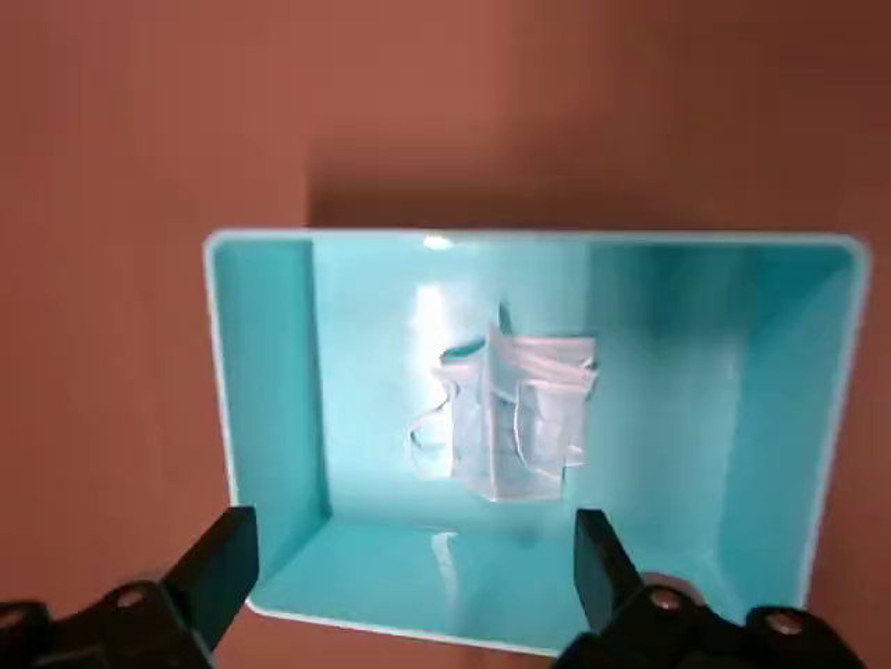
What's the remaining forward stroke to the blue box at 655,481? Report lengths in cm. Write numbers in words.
twenty-one centimetres
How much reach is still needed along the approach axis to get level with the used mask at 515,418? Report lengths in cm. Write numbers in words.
twenty-two centimetres
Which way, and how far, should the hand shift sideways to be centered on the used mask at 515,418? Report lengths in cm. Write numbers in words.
five centimetres to the right
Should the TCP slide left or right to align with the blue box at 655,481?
right
